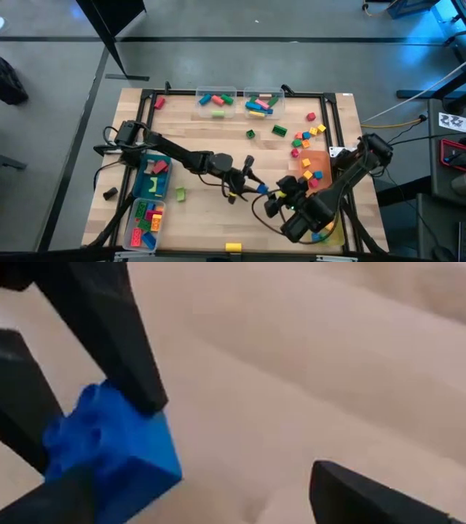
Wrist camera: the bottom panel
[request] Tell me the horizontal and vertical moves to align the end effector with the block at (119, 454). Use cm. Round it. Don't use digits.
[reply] left two centimetres; up one centimetre
